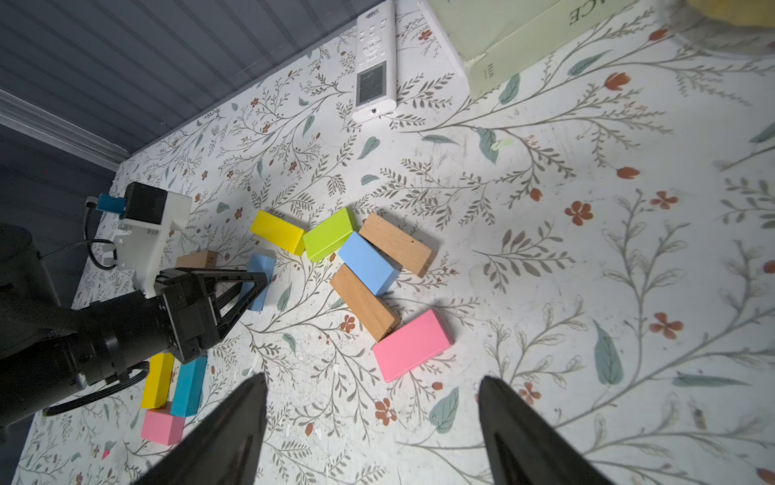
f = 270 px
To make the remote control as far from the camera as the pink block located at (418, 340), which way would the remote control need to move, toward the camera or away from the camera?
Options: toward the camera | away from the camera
toward the camera
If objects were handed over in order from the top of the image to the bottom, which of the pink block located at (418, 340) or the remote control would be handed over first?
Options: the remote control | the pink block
the remote control
